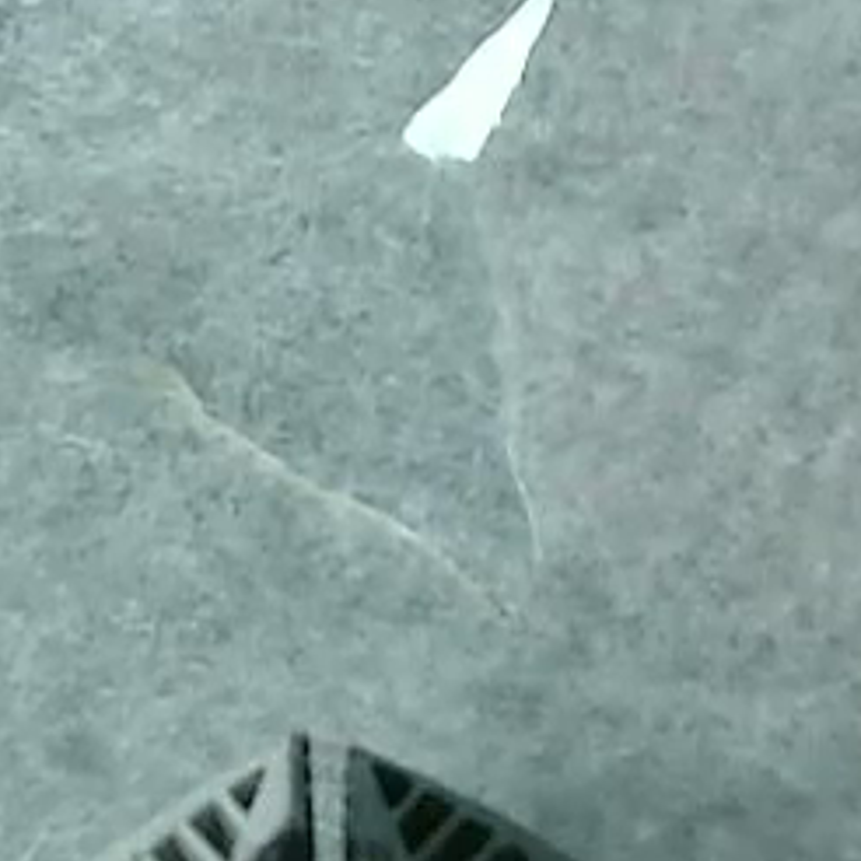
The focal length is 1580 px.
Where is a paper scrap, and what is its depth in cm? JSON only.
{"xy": [481, 82], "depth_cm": 18.0}
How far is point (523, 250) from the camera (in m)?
0.174
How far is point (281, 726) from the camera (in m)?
0.160
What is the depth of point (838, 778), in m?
0.157
